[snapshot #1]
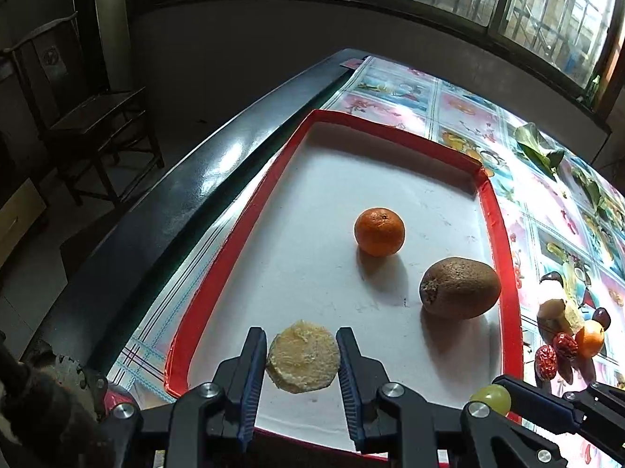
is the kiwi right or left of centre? right
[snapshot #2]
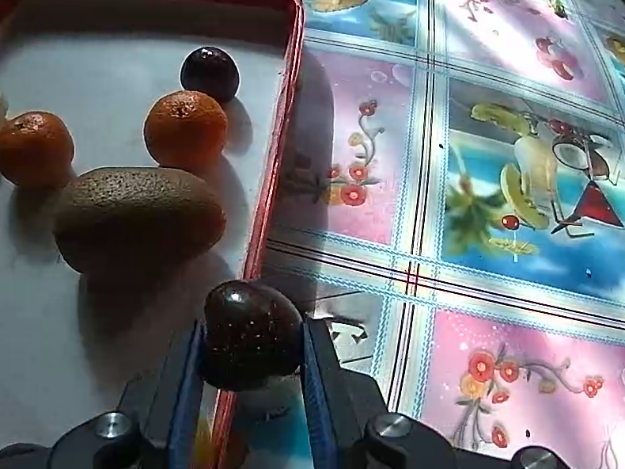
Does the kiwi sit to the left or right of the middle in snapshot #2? left
